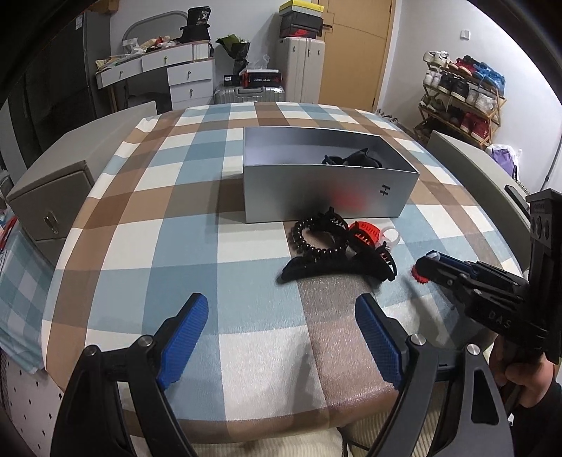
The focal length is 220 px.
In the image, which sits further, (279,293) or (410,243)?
(410,243)

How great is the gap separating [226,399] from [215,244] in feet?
0.43

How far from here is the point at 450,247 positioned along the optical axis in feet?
0.69

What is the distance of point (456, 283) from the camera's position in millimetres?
129

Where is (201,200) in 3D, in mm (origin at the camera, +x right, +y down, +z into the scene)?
(-91, -45, 231)

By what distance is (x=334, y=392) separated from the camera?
115 mm

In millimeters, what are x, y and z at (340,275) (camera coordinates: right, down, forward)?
(51, 30, 178)

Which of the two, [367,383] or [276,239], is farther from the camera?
[276,239]

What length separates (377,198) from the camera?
207 millimetres

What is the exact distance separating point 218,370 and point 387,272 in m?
0.15

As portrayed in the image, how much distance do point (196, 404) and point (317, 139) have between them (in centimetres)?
29.1

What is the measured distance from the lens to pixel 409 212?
24.5cm

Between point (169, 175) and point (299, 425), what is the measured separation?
31.3 centimetres

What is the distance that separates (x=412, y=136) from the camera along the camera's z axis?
4.900ft

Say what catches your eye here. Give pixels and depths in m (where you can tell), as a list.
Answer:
- round table [158,218]: 0.209 m
- silver box [316,200]: 0.201 m
- black coil hair tie [309,239]

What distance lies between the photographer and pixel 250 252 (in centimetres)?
18.8

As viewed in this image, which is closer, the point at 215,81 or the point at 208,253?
the point at 208,253

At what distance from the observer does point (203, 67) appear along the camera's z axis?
43.70 inches
